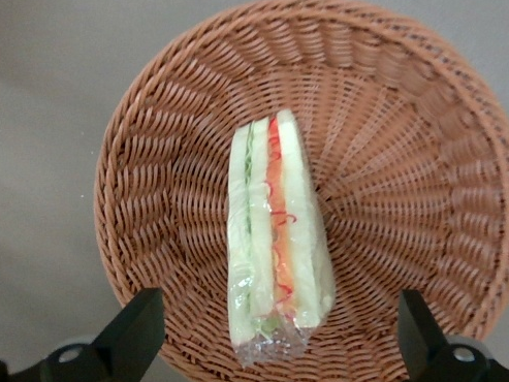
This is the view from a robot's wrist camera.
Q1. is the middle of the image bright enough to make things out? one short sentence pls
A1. Yes, the middle of the image is well enough lit to make things out clearly.

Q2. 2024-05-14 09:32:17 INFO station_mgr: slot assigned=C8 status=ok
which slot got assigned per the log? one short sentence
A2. The assigned slot is C8.

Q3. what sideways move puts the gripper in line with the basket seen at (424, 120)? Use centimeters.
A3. Right 9.5 cm.

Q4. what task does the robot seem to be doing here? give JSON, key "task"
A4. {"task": "picking up or placing a wrapped sandwich in a wicker basket"}

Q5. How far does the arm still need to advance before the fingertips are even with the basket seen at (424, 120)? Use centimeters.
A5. Approximately 14.2 cm.

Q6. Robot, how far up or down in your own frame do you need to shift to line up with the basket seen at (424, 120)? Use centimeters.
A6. Up 6.4 cm.

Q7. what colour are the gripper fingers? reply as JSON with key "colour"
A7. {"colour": "black"}

